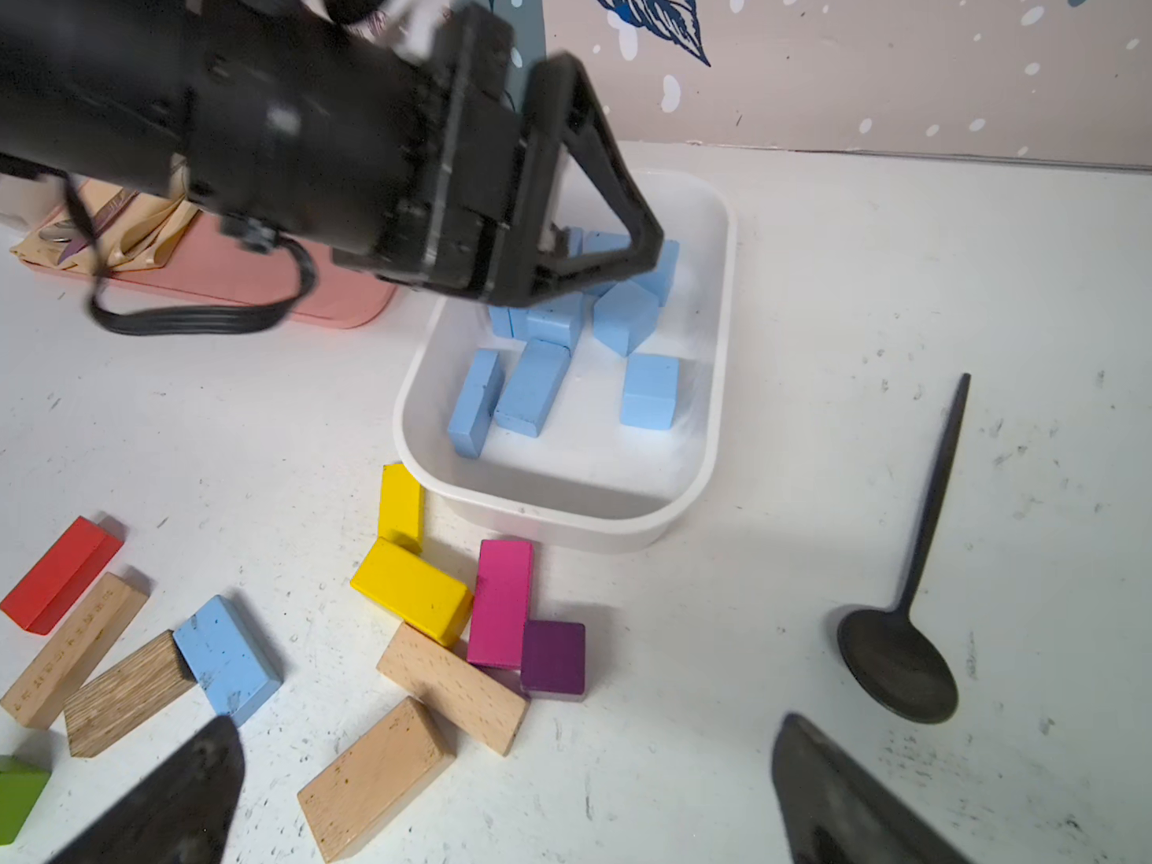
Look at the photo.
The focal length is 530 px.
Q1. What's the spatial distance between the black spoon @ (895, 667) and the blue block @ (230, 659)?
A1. 32.1 cm

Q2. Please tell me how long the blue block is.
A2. 6.3 cm

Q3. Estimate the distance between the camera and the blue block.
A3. 27.6 cm

